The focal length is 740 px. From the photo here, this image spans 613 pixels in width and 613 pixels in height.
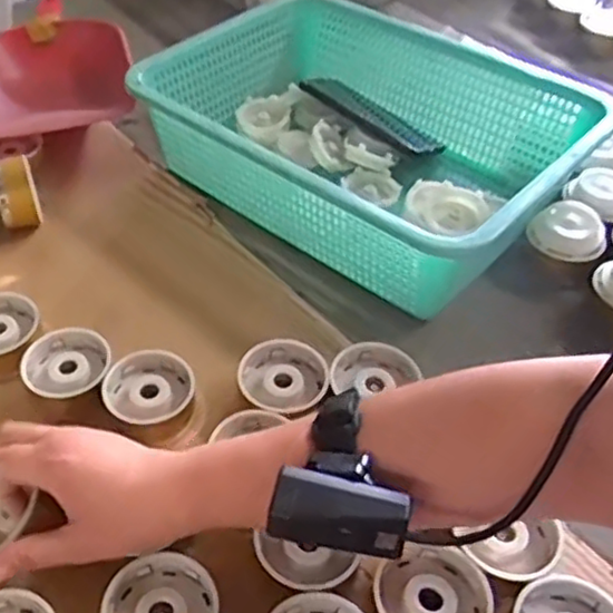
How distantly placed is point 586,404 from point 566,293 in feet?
0.977

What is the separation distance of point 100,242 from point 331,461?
39.2cm

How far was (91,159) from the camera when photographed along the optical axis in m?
0.748

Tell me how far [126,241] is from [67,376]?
0.187 meters

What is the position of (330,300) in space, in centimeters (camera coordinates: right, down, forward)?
(2.0, -0.6, 66.4)

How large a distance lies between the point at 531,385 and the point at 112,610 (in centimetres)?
27.6

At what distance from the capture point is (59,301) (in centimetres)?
63.9

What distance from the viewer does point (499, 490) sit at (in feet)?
1.299

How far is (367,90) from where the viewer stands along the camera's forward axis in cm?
79.5

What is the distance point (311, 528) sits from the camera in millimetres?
380

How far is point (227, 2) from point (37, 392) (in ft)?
2.106

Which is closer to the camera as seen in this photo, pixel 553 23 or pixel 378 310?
pixel 378 310

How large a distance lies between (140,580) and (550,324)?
15.37 inches

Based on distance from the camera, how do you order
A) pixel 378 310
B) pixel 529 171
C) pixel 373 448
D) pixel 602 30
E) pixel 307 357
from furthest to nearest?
pixel 602 30 → pixel 529 171 → pixel 378 310 → pixel 307 357 → pixel 373 448

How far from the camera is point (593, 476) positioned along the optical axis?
37.7 centimetres

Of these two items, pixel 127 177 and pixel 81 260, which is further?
pixel 127 177

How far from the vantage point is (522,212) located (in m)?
0.604

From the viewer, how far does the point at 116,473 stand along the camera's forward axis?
0.430 meters

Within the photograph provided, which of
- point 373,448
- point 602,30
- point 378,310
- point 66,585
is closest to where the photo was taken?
point 373,448

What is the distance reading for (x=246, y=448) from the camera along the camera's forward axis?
1.435 ft

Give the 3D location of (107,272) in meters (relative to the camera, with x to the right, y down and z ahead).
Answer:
(-0.181, -0.031, 0.661)

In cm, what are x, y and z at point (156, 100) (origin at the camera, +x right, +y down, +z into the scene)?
(-13.6, -18.7, 66.0)

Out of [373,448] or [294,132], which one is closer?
[373,448]
